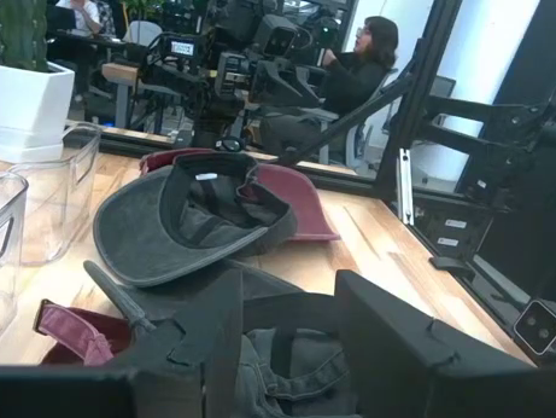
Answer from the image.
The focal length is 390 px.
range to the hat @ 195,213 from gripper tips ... 387 millimetres
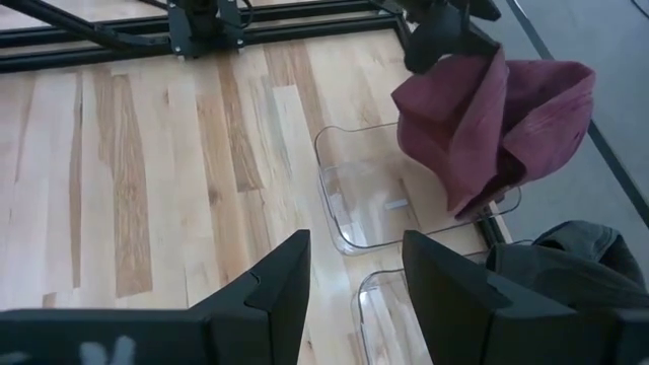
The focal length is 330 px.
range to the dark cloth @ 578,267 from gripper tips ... 299 millimetres
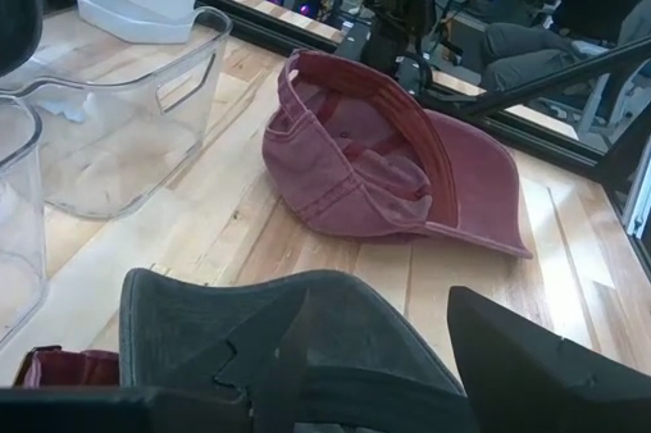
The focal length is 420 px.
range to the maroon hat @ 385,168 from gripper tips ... 336 millimetres
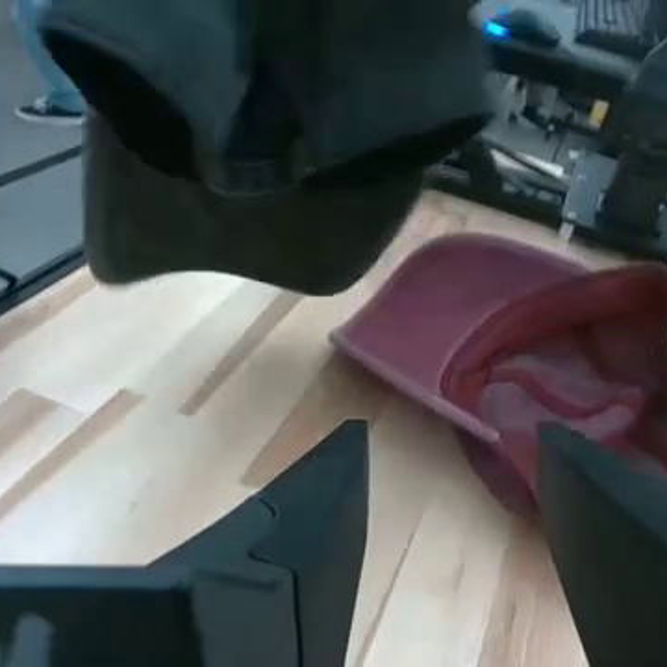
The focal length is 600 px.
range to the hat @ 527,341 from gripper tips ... 293 millimetres
